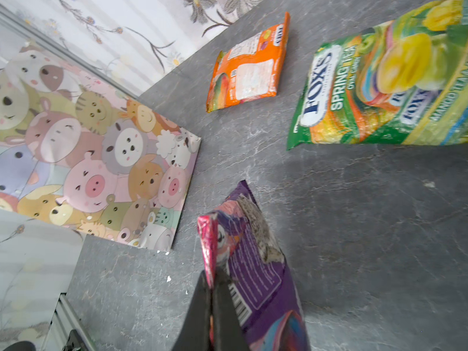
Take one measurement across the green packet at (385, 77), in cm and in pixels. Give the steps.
True size ~ 11.6 cm
Opposite edges: (385, 22), (386, 143)
Size in pixels = sqrt((386 - 385)**2 + (143 - 22)**2) = 121 px
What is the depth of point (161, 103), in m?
0.619
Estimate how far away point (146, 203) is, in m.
0.306
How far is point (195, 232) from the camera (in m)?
0.327
